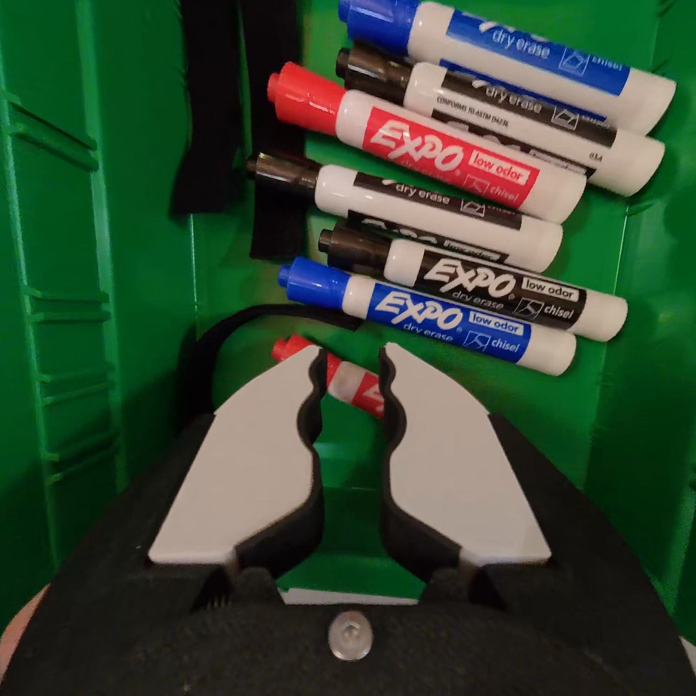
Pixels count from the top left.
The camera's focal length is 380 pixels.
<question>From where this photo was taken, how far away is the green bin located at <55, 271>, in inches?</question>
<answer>4</answer>
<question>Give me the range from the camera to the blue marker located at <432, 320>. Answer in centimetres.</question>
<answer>15</answer>
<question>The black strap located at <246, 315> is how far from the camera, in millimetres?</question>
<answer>154</answer>
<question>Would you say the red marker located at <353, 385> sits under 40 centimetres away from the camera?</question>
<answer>Yes.</answer>
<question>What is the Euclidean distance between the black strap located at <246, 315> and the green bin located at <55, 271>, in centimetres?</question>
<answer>6</answer>
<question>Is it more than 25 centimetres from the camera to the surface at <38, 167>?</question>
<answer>No.</answer>
